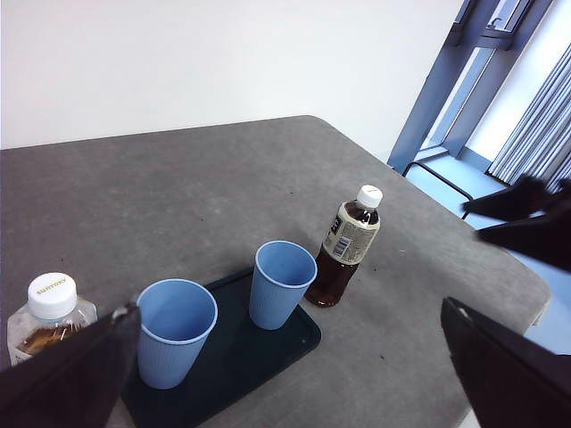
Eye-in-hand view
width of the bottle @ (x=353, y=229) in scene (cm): 6
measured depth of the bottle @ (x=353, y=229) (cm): 55
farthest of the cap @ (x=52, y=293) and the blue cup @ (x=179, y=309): blue cup
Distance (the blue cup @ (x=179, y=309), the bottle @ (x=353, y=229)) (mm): 245
